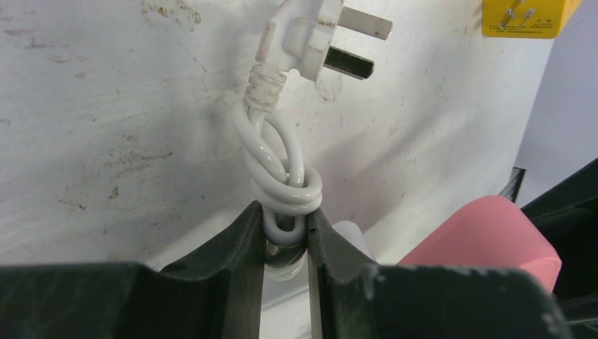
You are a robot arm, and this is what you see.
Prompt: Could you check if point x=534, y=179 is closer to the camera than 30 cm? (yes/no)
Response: No.

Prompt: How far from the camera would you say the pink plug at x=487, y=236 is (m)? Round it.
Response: Depth: 0.12 m.

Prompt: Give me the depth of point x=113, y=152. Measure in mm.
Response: The camera is 114 mm from point x=113, y=152.

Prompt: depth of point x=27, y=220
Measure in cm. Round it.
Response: Roughly 10 cm.

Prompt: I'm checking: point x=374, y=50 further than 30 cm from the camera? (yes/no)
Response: No.

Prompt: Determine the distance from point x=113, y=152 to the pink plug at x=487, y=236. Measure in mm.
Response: That's roughly 149 mm.

